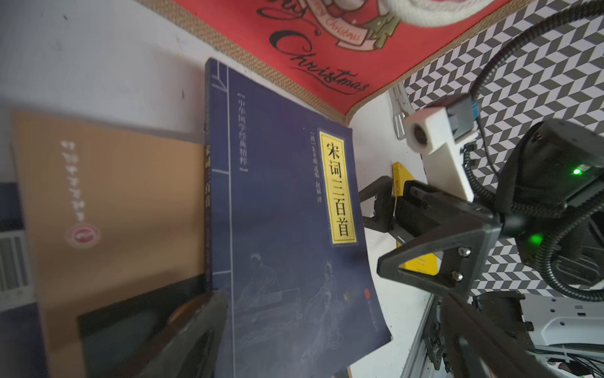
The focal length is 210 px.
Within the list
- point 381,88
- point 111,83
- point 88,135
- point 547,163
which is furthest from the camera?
point 381,88

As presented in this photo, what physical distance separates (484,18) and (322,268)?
236 millimetres

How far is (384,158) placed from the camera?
0.425m

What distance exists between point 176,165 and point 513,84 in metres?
0.762

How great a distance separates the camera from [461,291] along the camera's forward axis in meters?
0.163

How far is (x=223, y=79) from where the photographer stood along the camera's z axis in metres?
0.137

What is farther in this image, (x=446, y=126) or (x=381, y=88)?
(x=381, y=88)

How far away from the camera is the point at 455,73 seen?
59.9 cm

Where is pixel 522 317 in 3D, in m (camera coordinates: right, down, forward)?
(0.342, 0.185, 0.341)

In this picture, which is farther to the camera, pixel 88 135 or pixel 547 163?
pixel 547 163

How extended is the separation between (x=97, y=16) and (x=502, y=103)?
76.8cm

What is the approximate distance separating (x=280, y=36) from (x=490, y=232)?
0.715ft

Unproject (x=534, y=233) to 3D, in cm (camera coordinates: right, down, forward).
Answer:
(22.3, 3.6, 21.0)

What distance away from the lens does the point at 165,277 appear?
4.02 inches

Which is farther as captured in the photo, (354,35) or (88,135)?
(354,35)

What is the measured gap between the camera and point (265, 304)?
0.404 feet

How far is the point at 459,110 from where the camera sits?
181mm

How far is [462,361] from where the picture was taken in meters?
0.082

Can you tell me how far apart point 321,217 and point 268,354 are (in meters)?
0.092

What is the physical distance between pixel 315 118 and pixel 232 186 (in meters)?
0.107

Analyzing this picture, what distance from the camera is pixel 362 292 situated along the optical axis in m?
0.183

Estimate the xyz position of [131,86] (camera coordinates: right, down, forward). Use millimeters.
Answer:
(-108, -61, 127)

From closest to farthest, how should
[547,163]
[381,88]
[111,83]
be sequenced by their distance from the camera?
[111,83]
[547,163]
[381,88]
